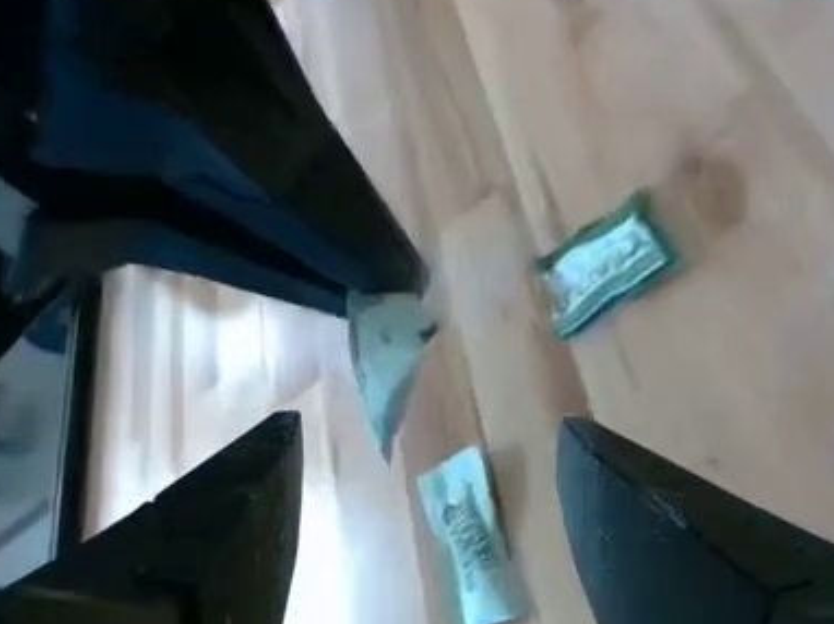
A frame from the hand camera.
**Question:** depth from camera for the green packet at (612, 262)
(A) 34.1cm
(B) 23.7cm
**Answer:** B

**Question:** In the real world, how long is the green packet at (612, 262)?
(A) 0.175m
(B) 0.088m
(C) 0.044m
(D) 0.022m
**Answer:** C

